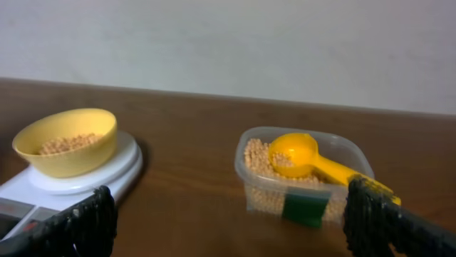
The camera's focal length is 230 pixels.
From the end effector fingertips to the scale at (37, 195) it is 306 mm.
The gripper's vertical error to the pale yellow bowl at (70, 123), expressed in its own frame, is 68 mm down.
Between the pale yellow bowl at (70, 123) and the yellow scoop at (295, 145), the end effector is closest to the yellow scoop.
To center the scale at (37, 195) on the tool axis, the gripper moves 235 mm left and 125 mm down.
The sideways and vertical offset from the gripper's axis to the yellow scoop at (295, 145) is 96 mm right and 87 mm down.
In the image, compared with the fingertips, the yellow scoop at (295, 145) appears higher.
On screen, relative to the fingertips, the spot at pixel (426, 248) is lower.
